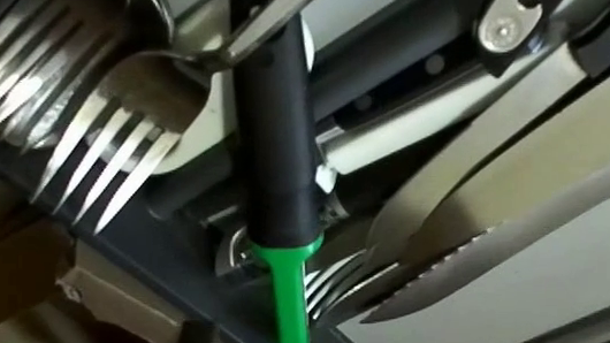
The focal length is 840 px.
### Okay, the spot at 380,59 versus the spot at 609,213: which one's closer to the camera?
The spot at 380,59, it seems.

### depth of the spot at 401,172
The depth is 35 cm.

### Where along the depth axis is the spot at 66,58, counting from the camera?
Maybe 29 cm.

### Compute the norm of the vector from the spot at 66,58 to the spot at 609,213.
About 24 cm, straight-line.

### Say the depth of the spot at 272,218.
Close to 33 cm.

